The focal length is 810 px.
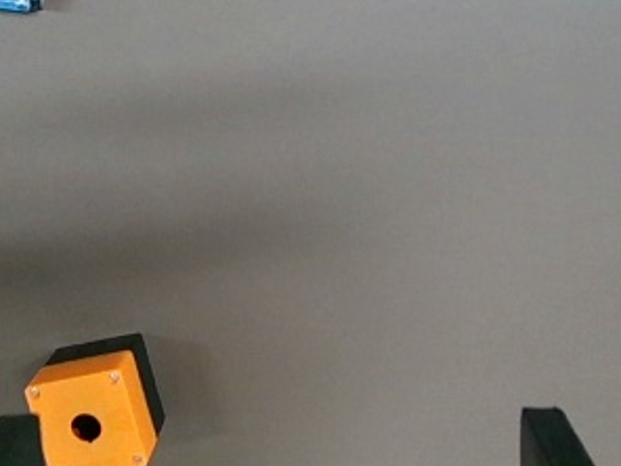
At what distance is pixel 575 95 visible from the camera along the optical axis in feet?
1.910

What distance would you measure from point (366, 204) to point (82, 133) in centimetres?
21.9

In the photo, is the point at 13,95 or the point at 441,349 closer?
the point at 13,95

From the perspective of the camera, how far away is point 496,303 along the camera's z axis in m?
0.633

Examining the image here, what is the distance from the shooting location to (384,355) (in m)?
0.650

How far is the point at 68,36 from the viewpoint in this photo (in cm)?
58.6

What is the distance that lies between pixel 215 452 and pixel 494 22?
15.85 inches

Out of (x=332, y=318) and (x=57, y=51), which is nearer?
(x=57, y=51)

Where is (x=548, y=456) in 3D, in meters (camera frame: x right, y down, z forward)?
(0.039, 0.036, 0.135)

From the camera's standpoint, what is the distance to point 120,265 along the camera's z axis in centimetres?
63.7

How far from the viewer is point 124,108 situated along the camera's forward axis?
60.0 cm

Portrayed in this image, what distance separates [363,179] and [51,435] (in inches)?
11.46

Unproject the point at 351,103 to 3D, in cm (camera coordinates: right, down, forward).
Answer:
(3.0, -9.5, 59.1)

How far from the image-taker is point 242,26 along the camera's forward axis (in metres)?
0.578

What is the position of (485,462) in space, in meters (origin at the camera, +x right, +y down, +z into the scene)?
(0.141, 0.182, 0.674)

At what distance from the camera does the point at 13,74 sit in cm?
59.7

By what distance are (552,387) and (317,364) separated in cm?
18.6

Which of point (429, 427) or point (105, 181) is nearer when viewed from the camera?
point (105, 181)

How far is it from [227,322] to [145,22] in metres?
0.238

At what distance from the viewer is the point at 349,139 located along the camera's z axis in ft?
1.968

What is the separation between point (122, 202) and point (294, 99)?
0.153 metres
